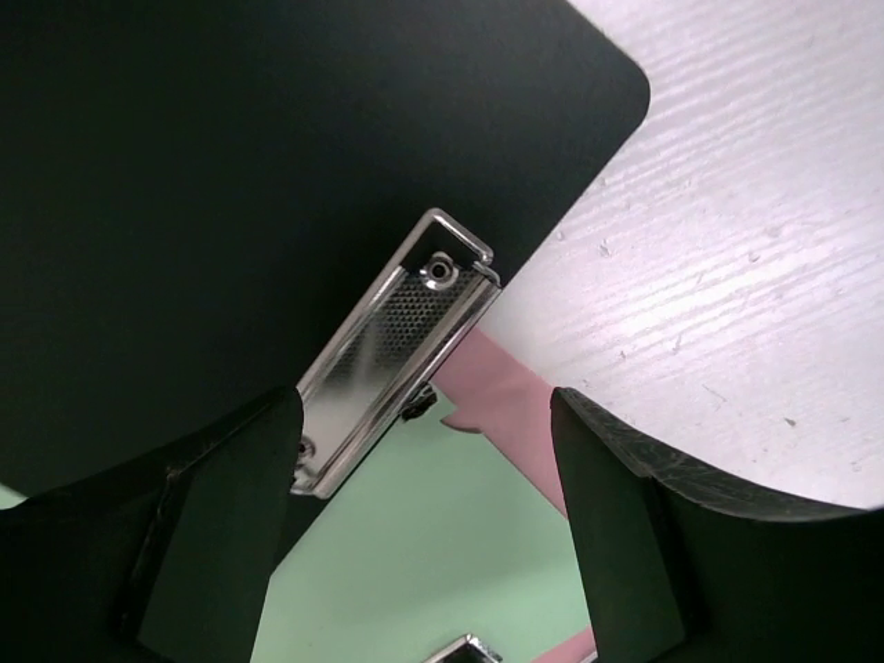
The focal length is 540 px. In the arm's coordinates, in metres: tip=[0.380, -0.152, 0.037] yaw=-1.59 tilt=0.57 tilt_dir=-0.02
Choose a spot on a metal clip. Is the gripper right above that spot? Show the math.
Metal clip: at (437, 283)
Spot straight below the gripper: (425, 386)
Error right in the picture ~ 0.004 m
Error up in the picture ~ 0.030 m
Picture right, in the arm's axes = (cos(yaw), sin(yaw)) = (cos(-1.59), sin(-1.59)) = (-0.019, -1.000)
Picture up, in the arm's axes = (-sin(yaw), cos(yaw)) = (1.000, -0.019)
Move = error right * picture right + error up * picture up = 0.004 * (-0.019, -1.000) + 0.030 * (1.000, -0.019) = (0.030, -0.005) m
Target = tip + move = (0.380, -0.152) + (0.030, -0.005) = (0.410, -0.157) m
Distance to move = sqrt(0.030**2 + (-0.005)**2) = 0.030 m
Lined up (within 0.02 m)? 0.030 >= 0.02, so no
